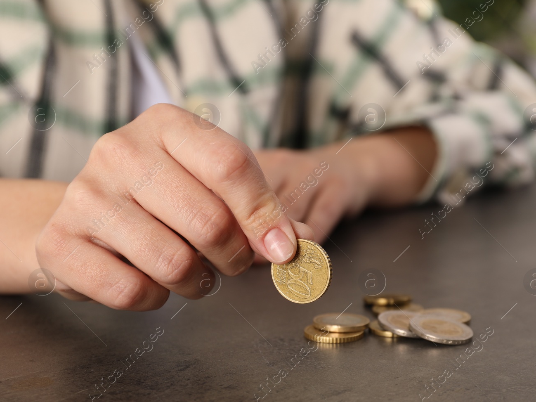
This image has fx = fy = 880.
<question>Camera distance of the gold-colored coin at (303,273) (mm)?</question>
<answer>approx. 345 mm</answer>
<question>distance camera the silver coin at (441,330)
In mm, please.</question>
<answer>approx. 333 mm</answer>
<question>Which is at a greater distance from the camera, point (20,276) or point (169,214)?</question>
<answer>point (20,276)</answer>
